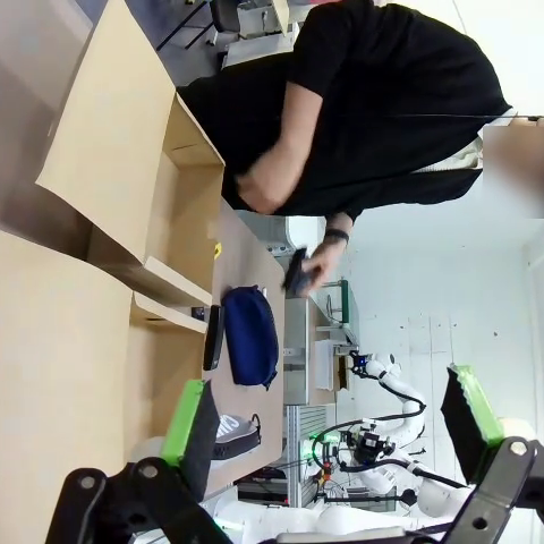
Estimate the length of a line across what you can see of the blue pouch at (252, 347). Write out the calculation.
Real span ≈ 22.0 cm
Endpoints: (242, 286), (259, 385)
Span in pixels = √((259 − 242)² + (385 − 286)²) = 100 px
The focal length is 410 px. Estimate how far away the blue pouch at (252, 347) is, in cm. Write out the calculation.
Depth = focal length × real span / span in pixels = 410 × 22.0 / 100 = 90.2 cm
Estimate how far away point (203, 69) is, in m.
2.36
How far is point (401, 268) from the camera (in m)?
3.52
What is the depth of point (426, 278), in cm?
343.9
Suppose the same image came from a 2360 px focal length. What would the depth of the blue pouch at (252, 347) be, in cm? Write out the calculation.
Depth = focal length × real span / span in pixels = 2360 × 22.0 / 100 = 519.2 cm
